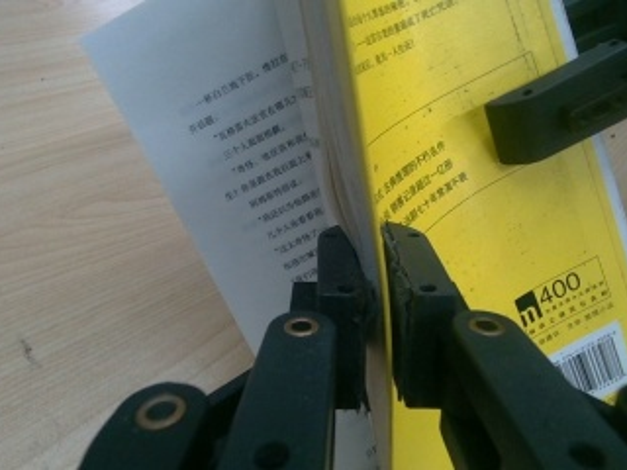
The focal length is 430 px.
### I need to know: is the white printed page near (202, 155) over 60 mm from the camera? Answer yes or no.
yes

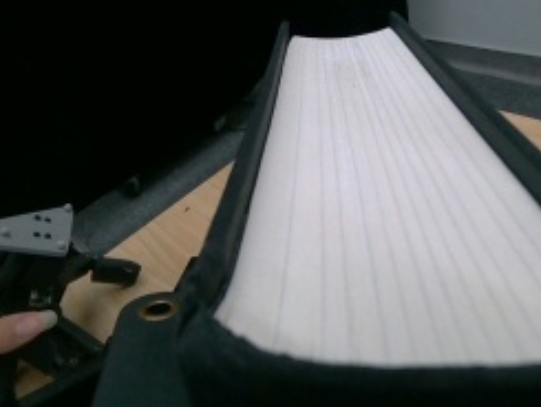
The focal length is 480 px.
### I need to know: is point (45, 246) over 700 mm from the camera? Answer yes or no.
no

